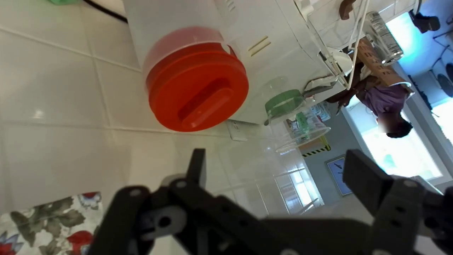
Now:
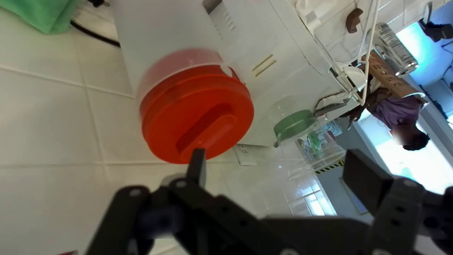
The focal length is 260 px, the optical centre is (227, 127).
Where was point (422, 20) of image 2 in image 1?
[412, 10]
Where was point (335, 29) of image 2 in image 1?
[329, 15]
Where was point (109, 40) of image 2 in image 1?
[115, 14]
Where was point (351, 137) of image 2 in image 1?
[339, 124]
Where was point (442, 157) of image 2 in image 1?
[422, 146]
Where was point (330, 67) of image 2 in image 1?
[319, 51]
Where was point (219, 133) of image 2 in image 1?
[217, 104]
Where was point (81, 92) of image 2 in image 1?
[89, 62]
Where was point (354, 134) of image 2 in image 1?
[342, 120]
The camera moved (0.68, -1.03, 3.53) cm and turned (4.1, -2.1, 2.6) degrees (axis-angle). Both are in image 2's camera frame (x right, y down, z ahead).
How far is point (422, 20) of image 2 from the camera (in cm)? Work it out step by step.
Match in image 1: (412, 10)
Lens distortion: small
Without the rotation = (412, 10) rotated by (-4.1, 2.1, -2.6) degrees = (416, 21)
Parallax in x = 416 - 422 = -6 px, too small to triangulate
Estimated depth ~ 81.8 cm
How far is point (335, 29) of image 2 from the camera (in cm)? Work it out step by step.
Match in image 1: (329, 15)
Lens distortion: small
Without the rotation = (329, 15) rotated by (-4.1, 2.1, -2.6) degrees = (332, 30)
Parallax in x = 332 - 335 = -3 px, too small to triangulate
Estimated depth ~ 65.1 cm
